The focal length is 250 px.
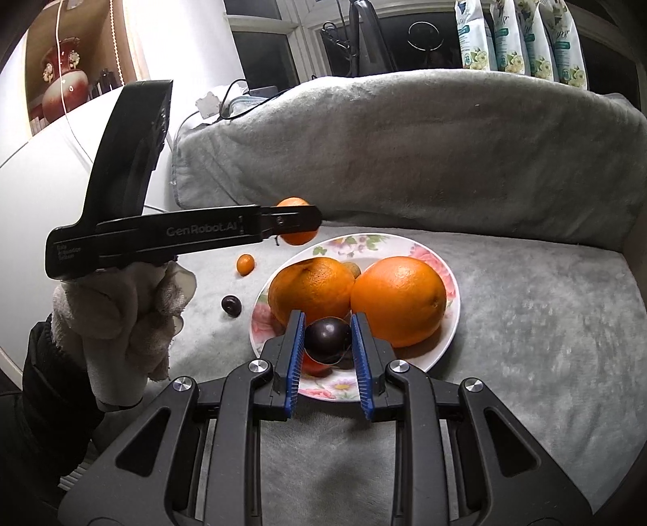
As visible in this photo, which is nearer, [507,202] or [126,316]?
[126,316]

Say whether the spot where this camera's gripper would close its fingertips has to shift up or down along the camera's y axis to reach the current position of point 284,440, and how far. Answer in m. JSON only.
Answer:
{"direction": "down", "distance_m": 0.094}

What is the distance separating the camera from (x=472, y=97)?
0.182 m

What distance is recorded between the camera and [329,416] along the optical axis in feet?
0.490

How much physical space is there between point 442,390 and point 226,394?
68 mm

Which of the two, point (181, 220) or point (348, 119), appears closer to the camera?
point (181, 220)

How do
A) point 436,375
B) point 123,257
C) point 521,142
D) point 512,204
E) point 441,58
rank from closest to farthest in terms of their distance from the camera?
1. point 123,257
2. point 436,375
3. point 521,142
4. point 512,204
5. point 441,58

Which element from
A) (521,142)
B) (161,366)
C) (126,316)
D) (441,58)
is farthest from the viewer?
(441,58)

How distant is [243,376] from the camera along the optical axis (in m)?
0.070

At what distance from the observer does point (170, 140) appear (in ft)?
1.495

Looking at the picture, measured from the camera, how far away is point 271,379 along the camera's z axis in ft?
0.244

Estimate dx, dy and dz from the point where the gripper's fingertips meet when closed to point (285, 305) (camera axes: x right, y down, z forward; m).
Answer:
(-0.030, 0.001, 0.052)

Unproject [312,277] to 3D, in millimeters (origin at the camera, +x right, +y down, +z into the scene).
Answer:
(-9, 16, 181)

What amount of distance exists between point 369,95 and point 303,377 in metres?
0.278

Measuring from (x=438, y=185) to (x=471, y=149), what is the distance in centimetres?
6.1

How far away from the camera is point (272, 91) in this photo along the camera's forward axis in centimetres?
40.6

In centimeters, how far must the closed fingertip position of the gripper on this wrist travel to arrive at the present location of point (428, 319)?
6.3

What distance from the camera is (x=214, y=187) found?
1.542ft

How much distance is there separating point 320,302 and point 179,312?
0.098 meters

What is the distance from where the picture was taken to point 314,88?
26.4 centimetres

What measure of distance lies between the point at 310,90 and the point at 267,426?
355 mm

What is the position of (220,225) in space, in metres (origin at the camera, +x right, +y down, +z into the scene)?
(-0.047, -0.013, 0.106)

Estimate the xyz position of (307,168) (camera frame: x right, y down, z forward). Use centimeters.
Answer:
(-2.3, -11.6, 32.1)

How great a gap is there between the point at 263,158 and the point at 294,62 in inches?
33.65

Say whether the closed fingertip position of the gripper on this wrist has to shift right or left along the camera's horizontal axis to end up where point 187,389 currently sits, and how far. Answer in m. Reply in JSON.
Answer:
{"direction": "left", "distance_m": 0.043}

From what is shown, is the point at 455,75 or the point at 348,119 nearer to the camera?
the point at 455,75

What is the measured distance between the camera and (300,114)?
0.279 m
